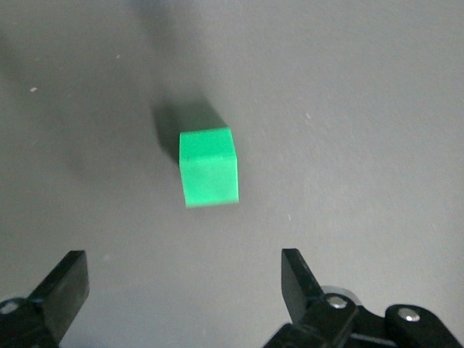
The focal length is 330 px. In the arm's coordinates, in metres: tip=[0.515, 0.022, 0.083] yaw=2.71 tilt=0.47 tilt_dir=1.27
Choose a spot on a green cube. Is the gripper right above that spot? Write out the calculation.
Green cube: at (208, 161)
Going straight down, the gripper lands at: (184, 192)
Offset right in the picture ~ 0.017 m
Offset up in the picture ~ 0.023 m
Picture right, in the arm's axes = (cos(yaw), sin(yaw)) = (cos(2.71), sin(2.71)) = (-0.908, 0.418)
Picture up, in the arm's axes = (-sin(yaw), cos(yaw)) = (-0.418, -0.908)
Move = offset right * picture right + offset up * picture up = 0.017 * (-0.908, 0.418) + 0.023 * (-0.418, -0.908) = (-0.025, -0.014) m
Goal = tip + move = (0.515, 0.022) + (-0.025, -0.014) = (0.490, 0.008) m
Length of the move = sqrt((-0.025)**2 + (-0.014)**2) = 0.029 m
Lined up (within 0.02 m)? 0.029 >= 0.02, so no
